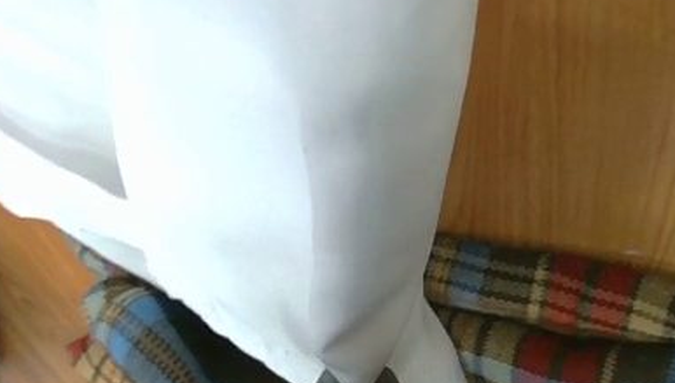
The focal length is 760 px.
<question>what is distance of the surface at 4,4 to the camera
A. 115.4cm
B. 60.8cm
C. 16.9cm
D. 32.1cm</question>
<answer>C</answer>
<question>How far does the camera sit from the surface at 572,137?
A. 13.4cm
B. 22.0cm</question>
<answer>A</answer>
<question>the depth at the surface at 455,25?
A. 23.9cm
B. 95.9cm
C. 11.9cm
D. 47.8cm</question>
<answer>C</answer>
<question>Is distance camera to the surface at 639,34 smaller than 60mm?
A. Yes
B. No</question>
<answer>B</answer>
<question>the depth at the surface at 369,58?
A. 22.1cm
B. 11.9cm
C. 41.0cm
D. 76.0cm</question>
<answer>B</answer>
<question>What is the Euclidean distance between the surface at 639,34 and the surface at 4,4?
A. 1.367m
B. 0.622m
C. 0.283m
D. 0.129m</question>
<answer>D</answer>
